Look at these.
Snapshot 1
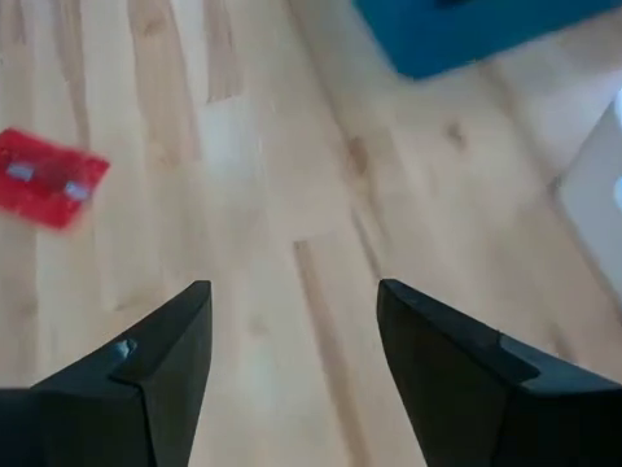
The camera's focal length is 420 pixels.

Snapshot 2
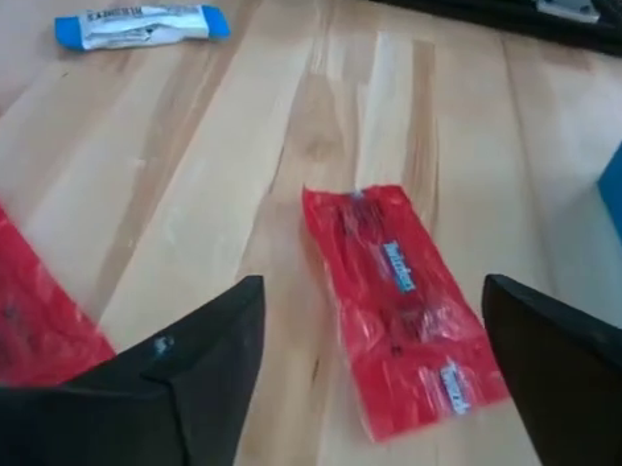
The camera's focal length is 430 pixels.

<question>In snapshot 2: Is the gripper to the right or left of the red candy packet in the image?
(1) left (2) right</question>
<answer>(1) left</answer>
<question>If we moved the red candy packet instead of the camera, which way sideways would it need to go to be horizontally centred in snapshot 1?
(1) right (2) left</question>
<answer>(1) right</answer>
